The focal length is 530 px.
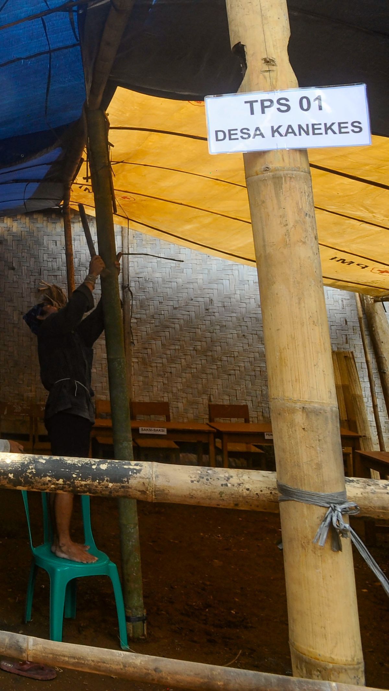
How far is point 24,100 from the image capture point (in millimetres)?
2490

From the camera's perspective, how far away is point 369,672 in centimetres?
236

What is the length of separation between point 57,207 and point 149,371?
8.03ft

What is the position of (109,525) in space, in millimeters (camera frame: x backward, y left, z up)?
(-4102, 653, -1391)

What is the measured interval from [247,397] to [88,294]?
419cm

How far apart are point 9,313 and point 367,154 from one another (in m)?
4.92

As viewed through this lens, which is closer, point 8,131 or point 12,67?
point 12,67

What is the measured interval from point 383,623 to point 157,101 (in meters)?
3.02

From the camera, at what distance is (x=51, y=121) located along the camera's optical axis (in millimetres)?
2711

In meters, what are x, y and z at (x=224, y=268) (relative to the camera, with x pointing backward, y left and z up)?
(-6.64, -0.37, 0.96)

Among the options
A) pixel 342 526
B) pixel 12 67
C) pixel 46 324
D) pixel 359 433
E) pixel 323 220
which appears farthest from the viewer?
pixel 359 433

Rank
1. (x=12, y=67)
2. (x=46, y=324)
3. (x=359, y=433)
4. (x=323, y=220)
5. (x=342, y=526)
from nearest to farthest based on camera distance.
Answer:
(x=342, y=526)
(x=12, y=67)
(x=46, y=324)
(x=323, y=220)
(x=359, y=433)

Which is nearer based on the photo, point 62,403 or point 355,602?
point 355,602

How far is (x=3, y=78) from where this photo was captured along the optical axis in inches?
91.9

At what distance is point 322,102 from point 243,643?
2.35m

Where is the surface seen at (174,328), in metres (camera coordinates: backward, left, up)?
(-6.57, 0.24, 0.21)

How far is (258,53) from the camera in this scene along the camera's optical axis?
1.33 metres

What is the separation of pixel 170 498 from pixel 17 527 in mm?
2986

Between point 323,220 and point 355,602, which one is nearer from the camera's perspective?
point 355,602

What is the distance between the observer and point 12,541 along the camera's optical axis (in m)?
3.55

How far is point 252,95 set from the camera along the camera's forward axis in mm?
1294

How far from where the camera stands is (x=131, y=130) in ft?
10.4

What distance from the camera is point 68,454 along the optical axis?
2.60m
